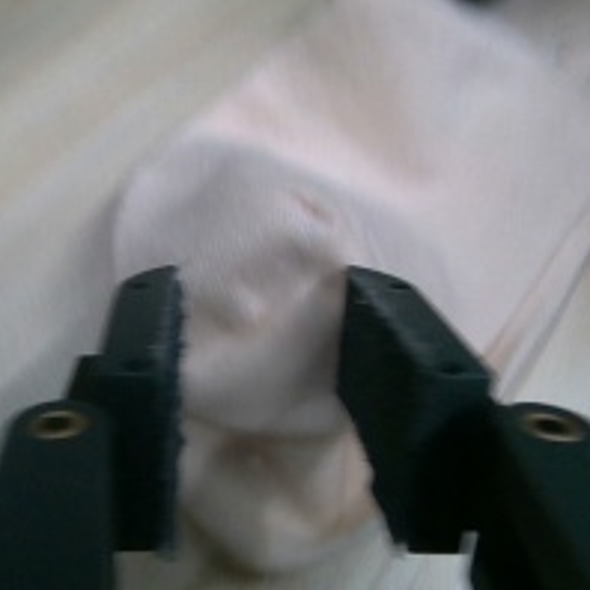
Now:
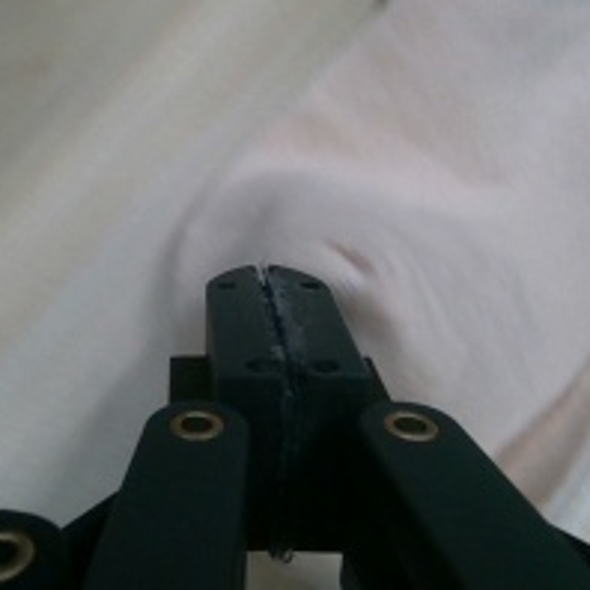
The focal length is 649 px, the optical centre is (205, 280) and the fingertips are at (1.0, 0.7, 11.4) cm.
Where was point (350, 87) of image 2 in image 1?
[290, 77]
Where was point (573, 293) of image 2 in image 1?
[487, 273]
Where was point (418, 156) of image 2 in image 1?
[351, 145]
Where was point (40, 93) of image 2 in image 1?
[21, 15]
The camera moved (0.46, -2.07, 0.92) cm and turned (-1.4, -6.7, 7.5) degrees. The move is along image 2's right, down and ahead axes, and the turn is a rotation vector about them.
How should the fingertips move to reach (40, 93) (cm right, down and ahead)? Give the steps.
Same point in image 1: (21, 15)
Lens distortion: small
Without the rotation = (21, 15) rotated by (1.4, 6.7, -7.5) degrees = (66, 25)
Disparity in y = 25 - 93 = -68 px
Pixels from centre = 25 - 280 = -255 px
Depth = (focal length * move down - pixels from centre * move ahead) / disparity = (649 * (-2.07) - (-255) * 0.92) / (-68) = (-1343.43 - (-234.6)) / (-68) = -1108.83 / (-68) = 16.3 cm
Right of the camera = (x - centre x) * depth / focal length = (40 - 205) * 16.3 / 649 = -4.1 cm
Down from the camera = (y - centre y) * depth / focal length = (93 - 280) * 16.3 / 649 = -4.7 cm
From the fingertips = (right, down, depth) - fingertips = (-4.1, -4.7, 16.3) - (1.0, 0.7, 11.4) = (-5.1, -5.4, 4.9) cm
Between the fingers? no
